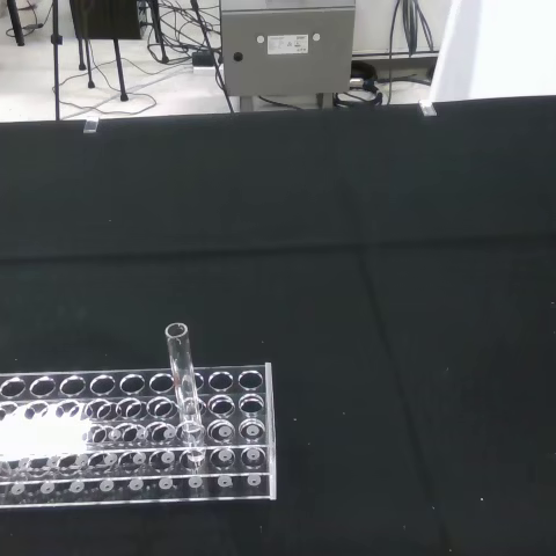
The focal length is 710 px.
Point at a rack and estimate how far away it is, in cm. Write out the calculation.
Position in the image: (102, 447)
Endpoints: (102, 371), (107, 503)
Span in pixels = √((107 - 102)² + (503 - 371)²) = 132 px
Physical span ≈ 10.4 cm
Depth = focal length · physical span / span in pixels = 710 · 10.4 / 132 = 55.9 cm
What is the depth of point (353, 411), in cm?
62.9
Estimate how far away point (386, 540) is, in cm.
53.7
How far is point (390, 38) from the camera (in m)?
2.415
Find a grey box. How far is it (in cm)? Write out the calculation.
Position in the image: (287, 48)
Endpoints: (222, 48), (351, 48)
Span in pixels = 351 - 222 = 129 px
Physical span ≈ 37.9 cm
Depth = focal length · physical span / span in pixels = 710 · 37.9 / 129 = 208.6 cm
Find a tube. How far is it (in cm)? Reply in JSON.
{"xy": [180, 377], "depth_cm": 51.9}
